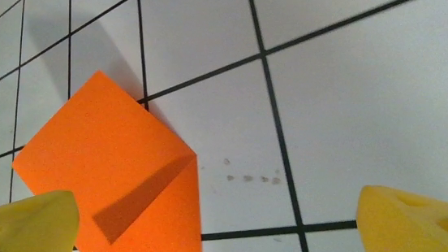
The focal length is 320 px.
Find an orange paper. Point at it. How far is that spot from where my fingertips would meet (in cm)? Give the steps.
Where the fingertips would meet: at (215, 206), depth ≈ 9.3 cm
Orange paper: at (130, 171), depth ≈ 21.5 cm
Ahead = object depth − fingertip depth = 21.5 − 9.3 = 12.2 cm
Right of the fingertips ≈ -5.4 cm
Down from the fingertips ≈ 2.2 cm
Total distance = √(ahead² + right² + down²) = √(12.2² + (-5.4)² + 2.2²) = 13.5 cm
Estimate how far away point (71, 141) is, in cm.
23.2
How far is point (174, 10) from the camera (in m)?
0.25
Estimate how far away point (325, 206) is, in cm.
16.0
